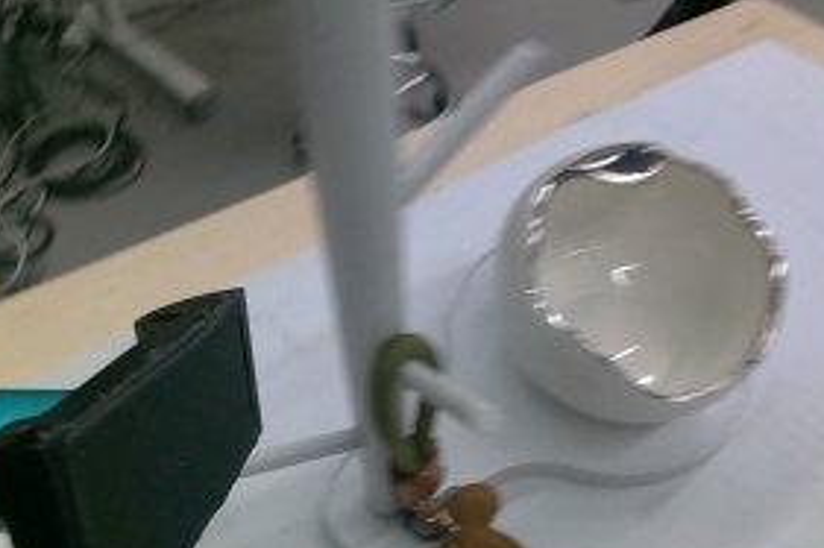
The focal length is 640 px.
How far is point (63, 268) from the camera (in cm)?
117.0
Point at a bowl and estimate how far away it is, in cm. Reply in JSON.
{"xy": [640, 276], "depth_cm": 33.4}
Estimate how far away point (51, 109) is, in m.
1.409
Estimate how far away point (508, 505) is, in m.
0.302
